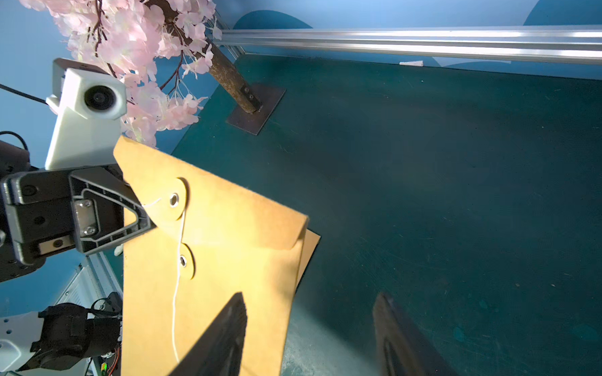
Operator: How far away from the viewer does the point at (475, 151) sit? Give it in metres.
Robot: approximately 0.350 m
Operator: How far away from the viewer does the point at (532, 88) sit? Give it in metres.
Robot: approximately 0.349 m
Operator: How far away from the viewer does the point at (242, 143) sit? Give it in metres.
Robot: approximately 0.605 m
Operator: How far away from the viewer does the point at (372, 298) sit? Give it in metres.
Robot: approximately 0.338 m
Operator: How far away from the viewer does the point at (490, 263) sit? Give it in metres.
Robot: approximately 0.293 m
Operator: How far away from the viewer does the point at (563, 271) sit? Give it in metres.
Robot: approximately 0.262 m
